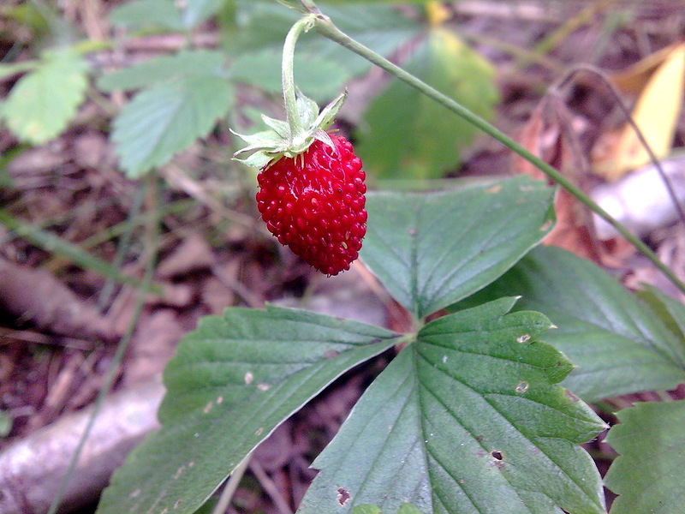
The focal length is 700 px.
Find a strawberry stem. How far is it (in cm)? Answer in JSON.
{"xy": [290, 75], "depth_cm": 6.7}
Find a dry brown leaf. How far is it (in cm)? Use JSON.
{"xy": [567, 161], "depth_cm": 11.4}
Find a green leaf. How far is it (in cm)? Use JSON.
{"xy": [452, 239], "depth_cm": 8.8}
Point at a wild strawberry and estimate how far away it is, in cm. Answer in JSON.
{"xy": [310, 185], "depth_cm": 7.2}
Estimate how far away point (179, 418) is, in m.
0.084
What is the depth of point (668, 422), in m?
0.072
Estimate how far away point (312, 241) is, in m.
0.073
